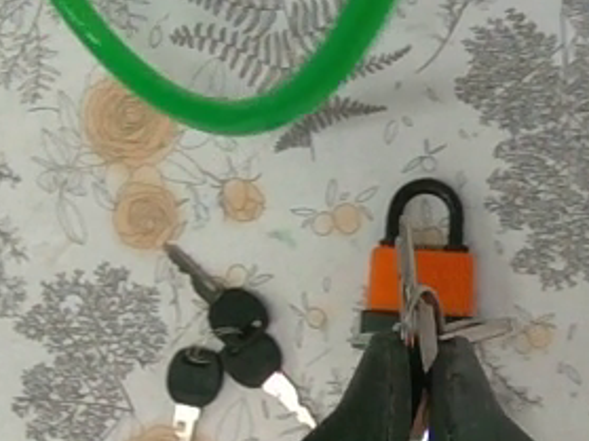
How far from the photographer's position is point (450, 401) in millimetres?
108

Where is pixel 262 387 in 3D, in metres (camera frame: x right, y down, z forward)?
(-0.012, 0.069, 0.382)

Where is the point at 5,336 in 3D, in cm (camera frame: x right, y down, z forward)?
(-11.6, 4.8, 39.2)

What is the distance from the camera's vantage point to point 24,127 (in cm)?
39.7

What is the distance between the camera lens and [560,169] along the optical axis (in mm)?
380

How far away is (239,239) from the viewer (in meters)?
0.39

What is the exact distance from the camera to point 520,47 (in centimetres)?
38.5

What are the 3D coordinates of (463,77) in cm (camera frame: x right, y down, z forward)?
(7.3, -6.1, 38.6)

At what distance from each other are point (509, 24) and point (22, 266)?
22.8 centimetres

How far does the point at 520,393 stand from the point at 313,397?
0.285 ft

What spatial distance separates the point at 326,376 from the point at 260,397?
2.8 cm

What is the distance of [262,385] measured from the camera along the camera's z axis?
0.38 metres

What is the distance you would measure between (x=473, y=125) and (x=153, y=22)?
0.14 metres

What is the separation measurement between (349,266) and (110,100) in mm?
121

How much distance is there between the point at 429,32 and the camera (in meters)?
0.39

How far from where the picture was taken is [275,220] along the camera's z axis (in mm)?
387

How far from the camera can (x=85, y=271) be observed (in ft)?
1.28
